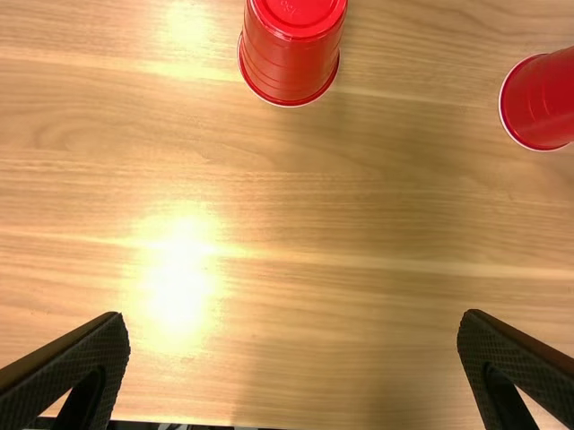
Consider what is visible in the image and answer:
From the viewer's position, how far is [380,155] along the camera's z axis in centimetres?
33.9

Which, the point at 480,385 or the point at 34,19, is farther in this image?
the point at 34,19

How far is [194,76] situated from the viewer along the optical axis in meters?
0.320

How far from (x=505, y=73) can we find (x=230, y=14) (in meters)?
0.271

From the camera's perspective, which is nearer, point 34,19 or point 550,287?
point 34,19

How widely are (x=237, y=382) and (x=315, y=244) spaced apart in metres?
0.159

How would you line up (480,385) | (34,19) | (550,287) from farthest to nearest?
(550,287), (34,19), (480,385)

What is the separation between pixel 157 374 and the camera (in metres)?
0.340

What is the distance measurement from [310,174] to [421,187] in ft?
0.361

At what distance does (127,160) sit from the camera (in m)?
0.322

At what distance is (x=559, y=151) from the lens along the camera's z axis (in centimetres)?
35.2

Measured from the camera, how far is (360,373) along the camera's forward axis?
355 millimetres

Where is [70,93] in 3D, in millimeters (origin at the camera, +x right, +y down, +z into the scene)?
(-198, -108, 313)

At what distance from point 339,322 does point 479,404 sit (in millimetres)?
285

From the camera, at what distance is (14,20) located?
1.001 feet

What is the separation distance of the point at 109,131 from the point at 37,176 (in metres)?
0.078

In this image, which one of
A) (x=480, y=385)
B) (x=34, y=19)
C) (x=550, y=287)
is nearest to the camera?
(x=480, y=385)

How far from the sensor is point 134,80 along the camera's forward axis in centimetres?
31.6

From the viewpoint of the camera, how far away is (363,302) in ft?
1.145

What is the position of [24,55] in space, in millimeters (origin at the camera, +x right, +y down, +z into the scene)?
(-235, -140, 308)

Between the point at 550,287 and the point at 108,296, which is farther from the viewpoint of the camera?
the point at 550,287

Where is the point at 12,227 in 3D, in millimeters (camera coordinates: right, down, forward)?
(-256, 13, 319)

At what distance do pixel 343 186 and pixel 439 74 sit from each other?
14.3cm
